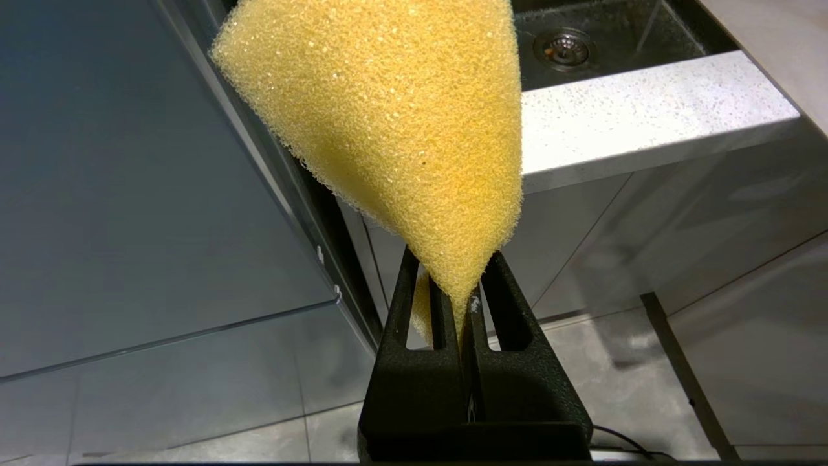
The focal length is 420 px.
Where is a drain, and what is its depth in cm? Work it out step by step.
Pixel: (561, 47)
Opposite edges: (536, 57), (590, 44)
Apparent span = sqrt((590 - 536)^2 + (57 - 44)^2) = 56 px
Actual span ≈ 10.4 cm
Distance = focal length * actual span / apparent span = 420 * 10.4 / 56 = 78.0 cm
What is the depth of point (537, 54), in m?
0.793
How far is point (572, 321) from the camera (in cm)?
117.0
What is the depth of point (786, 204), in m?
0.649
